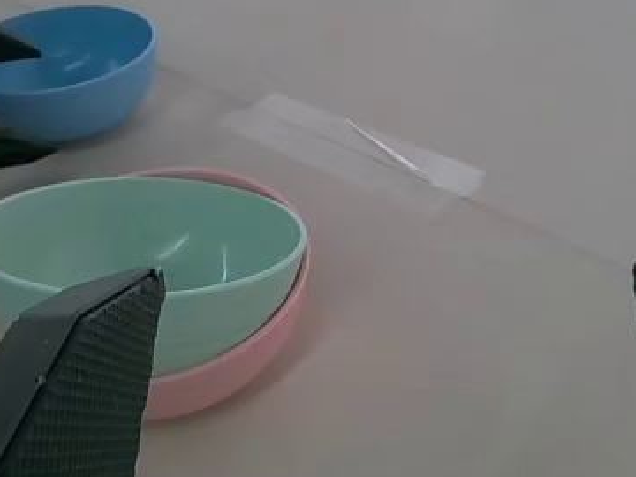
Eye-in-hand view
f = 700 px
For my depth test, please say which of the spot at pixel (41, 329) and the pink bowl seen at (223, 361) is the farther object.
That would be the pink bowl seen at (223, 361).
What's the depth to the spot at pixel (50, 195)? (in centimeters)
Around 32.9 cm.
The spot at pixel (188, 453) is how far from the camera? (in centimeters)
The depth is 29.1 cm.
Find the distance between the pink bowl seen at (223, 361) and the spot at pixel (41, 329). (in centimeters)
20.2 cm or so.
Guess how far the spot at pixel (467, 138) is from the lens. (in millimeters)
Its depth is about 459 mm.
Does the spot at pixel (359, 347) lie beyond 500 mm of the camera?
No.
